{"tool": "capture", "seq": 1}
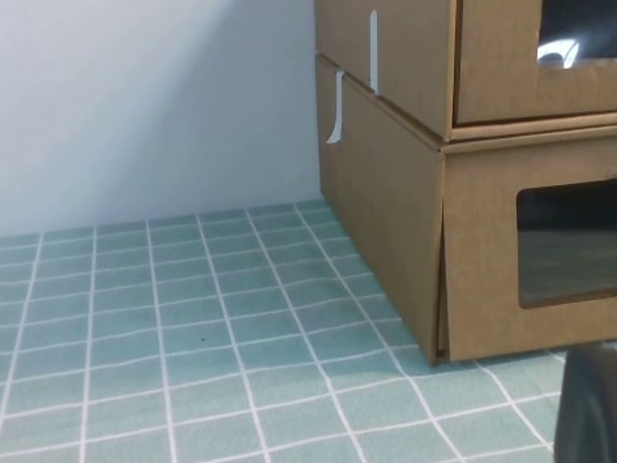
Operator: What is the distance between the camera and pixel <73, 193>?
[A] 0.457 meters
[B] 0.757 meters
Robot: B
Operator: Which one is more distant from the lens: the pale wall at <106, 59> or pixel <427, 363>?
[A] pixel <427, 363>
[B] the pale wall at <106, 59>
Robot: B
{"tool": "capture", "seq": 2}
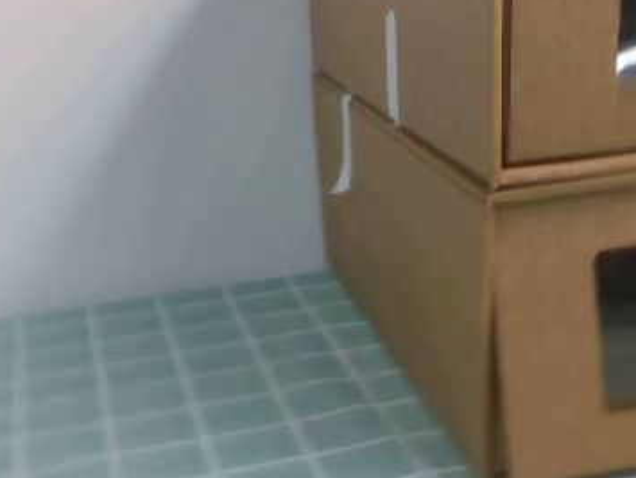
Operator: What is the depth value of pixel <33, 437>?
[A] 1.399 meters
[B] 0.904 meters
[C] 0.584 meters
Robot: C
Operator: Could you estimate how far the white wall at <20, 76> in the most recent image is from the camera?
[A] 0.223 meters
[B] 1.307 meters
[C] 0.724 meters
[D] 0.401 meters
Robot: C
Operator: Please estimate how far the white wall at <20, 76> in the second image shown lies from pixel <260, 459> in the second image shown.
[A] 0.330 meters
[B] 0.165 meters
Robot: A
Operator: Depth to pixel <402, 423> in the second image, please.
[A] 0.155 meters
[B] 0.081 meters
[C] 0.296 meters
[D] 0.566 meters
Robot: D
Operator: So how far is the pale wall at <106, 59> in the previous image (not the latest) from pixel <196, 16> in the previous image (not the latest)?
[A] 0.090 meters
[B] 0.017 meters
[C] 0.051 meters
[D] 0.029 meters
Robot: A
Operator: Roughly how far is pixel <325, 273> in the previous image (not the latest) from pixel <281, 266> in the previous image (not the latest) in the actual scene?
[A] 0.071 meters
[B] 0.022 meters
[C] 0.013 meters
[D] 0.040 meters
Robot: D
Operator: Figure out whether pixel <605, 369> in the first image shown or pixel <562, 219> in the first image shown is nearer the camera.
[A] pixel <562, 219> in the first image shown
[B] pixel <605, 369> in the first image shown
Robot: B
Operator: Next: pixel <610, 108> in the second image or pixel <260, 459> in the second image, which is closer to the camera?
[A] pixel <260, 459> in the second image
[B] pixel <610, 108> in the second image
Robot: B
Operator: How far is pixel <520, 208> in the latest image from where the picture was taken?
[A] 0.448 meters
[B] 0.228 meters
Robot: A
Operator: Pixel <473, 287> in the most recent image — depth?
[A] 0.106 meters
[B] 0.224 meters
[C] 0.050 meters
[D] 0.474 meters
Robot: D
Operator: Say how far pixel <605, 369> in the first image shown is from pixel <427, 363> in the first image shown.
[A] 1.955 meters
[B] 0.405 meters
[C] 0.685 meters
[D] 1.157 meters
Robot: B
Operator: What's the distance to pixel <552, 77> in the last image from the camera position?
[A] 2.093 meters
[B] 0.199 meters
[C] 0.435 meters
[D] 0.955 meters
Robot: C
